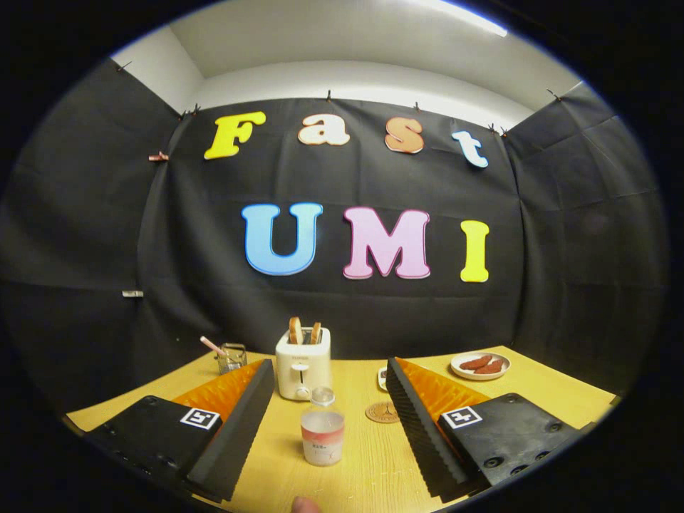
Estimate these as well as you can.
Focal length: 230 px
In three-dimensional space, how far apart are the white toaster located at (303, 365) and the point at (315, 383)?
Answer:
They're about 0.062 metres apart.
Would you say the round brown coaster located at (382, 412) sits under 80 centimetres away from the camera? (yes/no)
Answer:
yes
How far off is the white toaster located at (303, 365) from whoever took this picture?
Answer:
The camera is 0.438 metres from the white toaster located at (303, 365).
